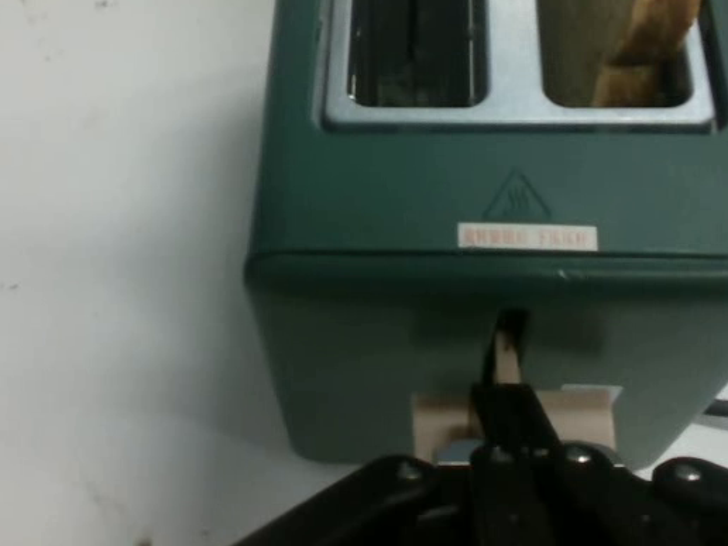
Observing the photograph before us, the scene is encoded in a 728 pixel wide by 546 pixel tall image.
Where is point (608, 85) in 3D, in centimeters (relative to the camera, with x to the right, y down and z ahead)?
(6.3, -4.8, 22.1)

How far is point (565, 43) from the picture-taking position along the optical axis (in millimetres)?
255

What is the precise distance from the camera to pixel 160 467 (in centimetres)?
32.9

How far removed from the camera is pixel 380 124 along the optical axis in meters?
0.206

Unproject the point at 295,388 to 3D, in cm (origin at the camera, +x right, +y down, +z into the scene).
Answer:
(-2.0, 3.4, 24.7)

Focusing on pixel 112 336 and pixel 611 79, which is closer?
pixel 611 79

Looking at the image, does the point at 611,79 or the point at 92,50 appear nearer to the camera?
the point at 611,79

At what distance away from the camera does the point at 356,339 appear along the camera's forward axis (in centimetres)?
21.1

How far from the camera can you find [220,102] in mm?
415

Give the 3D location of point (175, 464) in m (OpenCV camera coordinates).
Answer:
(-0.072, 0.074, 0.329)

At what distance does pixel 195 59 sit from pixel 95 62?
50mm

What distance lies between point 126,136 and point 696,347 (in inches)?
11.42

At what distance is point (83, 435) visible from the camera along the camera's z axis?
1.105 ft

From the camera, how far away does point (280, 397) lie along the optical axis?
0.258 meters

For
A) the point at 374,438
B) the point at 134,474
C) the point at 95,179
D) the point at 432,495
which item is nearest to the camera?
the point at 432,495

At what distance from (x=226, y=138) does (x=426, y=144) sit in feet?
0.724

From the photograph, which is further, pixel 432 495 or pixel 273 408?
pixel 273 408

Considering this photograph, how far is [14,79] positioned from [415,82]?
0.215m

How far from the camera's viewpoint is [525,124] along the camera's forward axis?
203mm

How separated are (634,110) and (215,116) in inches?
9.87

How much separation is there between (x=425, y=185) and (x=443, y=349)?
43 millimetres

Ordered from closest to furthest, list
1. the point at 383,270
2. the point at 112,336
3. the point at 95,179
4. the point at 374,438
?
1. the point at 383,270
2. the point at 374,438
3. the point at 112,336
4. the point at 95,179

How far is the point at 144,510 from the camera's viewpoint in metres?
0.321
